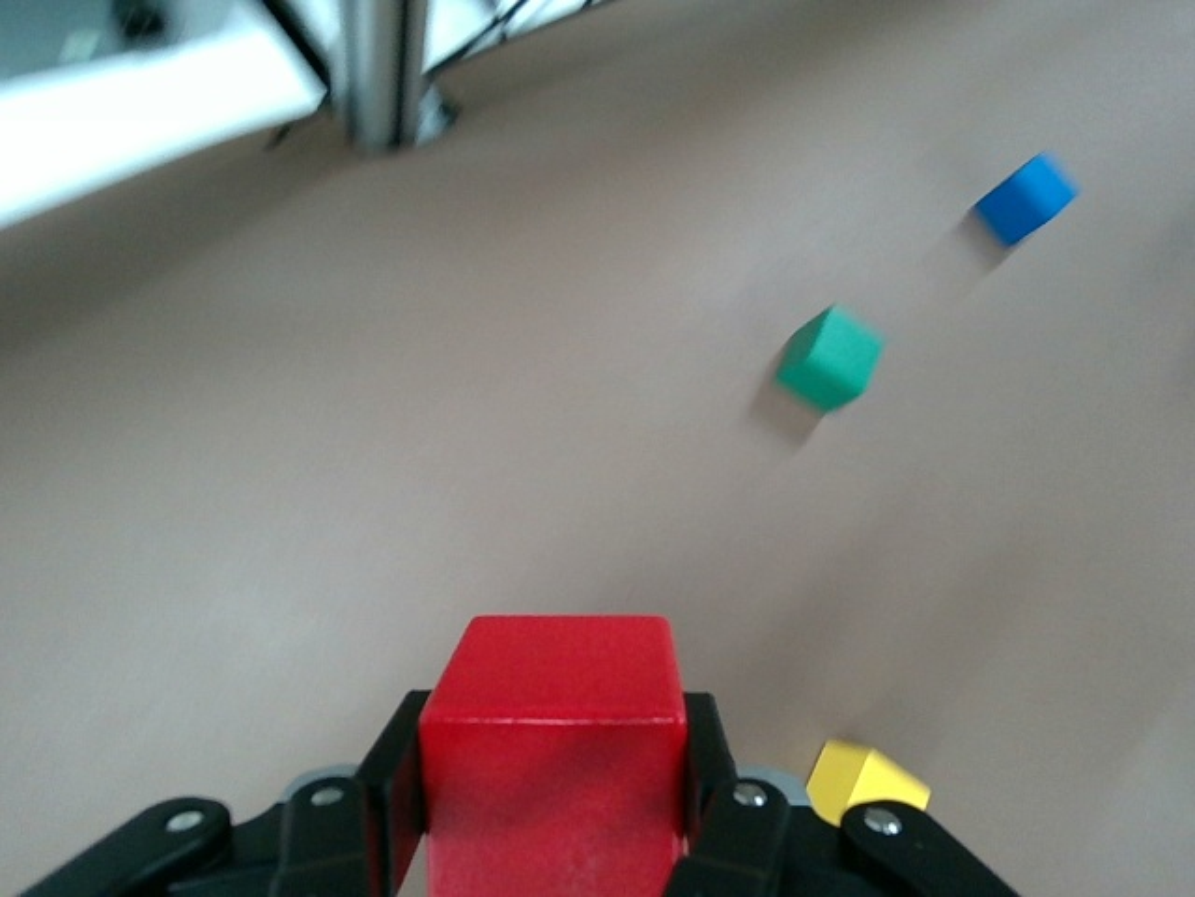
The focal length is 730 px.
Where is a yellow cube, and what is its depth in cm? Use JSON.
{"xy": [852, 774], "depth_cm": 45.1}
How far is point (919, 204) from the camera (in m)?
0.638
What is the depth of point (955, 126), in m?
0.678
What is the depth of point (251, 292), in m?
0.440
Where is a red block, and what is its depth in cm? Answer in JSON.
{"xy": [553, 729], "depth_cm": 13.2}
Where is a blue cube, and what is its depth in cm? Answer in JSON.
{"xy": [1039, 191], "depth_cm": 61.4}
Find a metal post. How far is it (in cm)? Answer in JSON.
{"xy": [383, 28], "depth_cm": 37.7}
